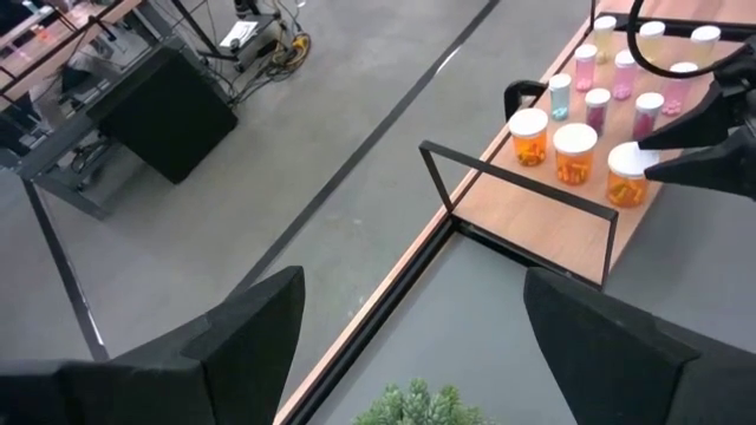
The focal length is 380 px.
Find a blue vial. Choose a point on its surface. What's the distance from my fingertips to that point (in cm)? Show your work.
Where the fingertips would meet: at (416, 282), depth ≈ 11.0 cm
Blue vial: at (558, 91), depth ≈ 50.0 cm
Forward = object depth − fingertip depth = 50.0 − 11.0 = 39.0 cm
Right of the fingertips ≈ 22.2 cm
Down from the fingertips ≈ -18.3 cm
Total distance = √(forward² + right² + down²) = √(39.0² + 22.2² + (-18.3)²) = 48.5 cm
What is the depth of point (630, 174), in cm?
39.4
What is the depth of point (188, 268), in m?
1.976
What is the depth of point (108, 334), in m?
1.912
